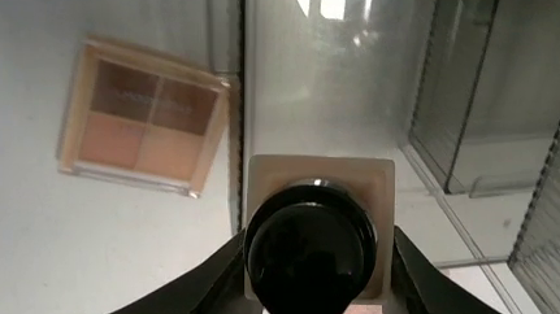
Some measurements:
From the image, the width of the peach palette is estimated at 7 centimeters.
